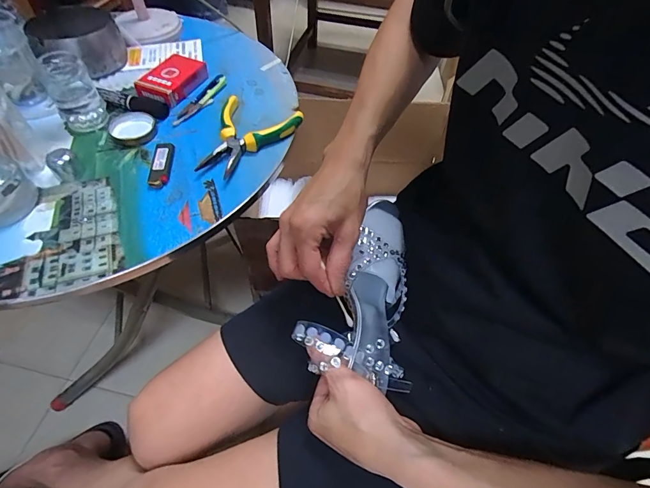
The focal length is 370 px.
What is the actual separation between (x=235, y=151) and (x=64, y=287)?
0.719 feet

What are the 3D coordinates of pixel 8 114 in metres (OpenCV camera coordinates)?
(-0.329, -0.135, 0.386)

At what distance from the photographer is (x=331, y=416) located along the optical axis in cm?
30.7

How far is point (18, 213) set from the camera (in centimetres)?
38.0

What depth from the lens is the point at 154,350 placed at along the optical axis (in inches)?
31.19

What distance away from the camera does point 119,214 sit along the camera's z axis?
0.391 m

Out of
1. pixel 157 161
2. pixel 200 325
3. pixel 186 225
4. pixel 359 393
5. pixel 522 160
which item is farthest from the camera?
pixel 200 325

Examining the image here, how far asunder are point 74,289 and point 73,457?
15.28 inches

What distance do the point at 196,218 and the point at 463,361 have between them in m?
0.300

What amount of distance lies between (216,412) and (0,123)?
0.369 m

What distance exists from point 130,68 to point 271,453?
56.2cm

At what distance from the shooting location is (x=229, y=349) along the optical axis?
422 millimetres

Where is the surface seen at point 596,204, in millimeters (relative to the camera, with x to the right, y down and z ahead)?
(155, -23, 212)

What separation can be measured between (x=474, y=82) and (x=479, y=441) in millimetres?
311

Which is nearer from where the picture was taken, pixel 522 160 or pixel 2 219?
pixel 522 160

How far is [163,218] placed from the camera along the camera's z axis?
0.390 metres

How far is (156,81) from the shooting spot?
0.507m

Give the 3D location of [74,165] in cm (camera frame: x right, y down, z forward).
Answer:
(-28.1, -8.8, 41.7)

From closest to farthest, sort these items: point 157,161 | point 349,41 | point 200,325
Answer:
point 157,161 → point 200,325 → point 349,41

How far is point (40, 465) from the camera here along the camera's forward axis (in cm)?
56.7

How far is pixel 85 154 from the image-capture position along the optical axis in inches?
17.48

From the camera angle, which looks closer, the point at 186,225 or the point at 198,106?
the point at 186,225

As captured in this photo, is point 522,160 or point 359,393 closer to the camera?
point 522,160
